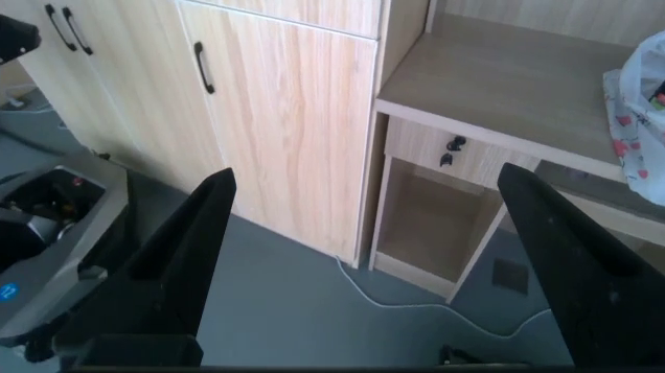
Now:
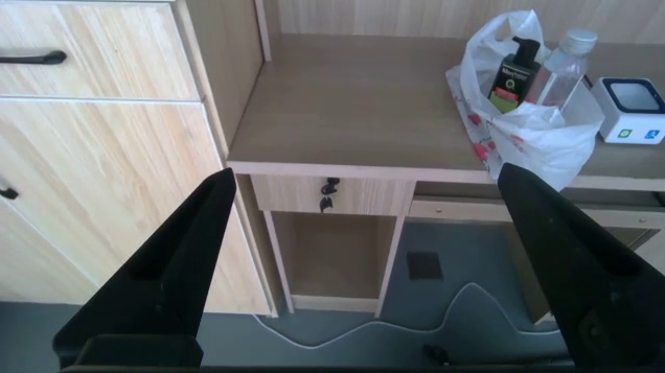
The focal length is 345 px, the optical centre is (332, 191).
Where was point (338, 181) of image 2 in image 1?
[464, 141]
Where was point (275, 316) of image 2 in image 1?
[355, 266]
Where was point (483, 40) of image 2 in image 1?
[659, 45]
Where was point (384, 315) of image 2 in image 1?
[454, 304]
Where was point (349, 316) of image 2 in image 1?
[422, 292]
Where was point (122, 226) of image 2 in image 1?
[272, 138]
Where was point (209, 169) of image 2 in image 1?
[359, 103]
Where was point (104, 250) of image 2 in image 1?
[250, 157]
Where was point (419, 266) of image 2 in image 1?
[505, 276]
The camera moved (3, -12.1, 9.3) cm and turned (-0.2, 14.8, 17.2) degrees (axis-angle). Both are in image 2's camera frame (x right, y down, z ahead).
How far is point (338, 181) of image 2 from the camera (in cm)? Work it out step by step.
Same point in image 1: (464, 141)
Lens distortion: small
Without the rotation = (464, 141) rotated by (0.2, -14.8, -17.2) degrees = (351, 121)
Parallax in y = 121 - 181 = -60 px
Pixels from centre = 121 - 191 = -70 px
Depth = (focal length · move down - pixels from centre · move ahead) / parallax = (345 · (-12.1) - (-70) · 9.3) / (-60) = (-4174.5 - (-651)) / (-60) = -3523.5 / (-60) = 58.7 cm
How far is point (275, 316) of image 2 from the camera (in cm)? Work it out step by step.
Same point in image 1: (355, 266)
Lens distortion: small
Without the rotation = (355, 266) rotated by (0.2, -14.8, -17.2) degrees = (288, 269)
Parallax in y = 269 - 316 = -47 px
Pixels from centre = 269 - 191 = 78 px
Depth = (focal length · move down - pixels from centre · move ahead) / parallax = (345 · (-12.1) - 78 · 9.3) / (-47) = (-4174.5 - 725.4) / (-47) = -4899.9 / (-47) = 104.3 cm
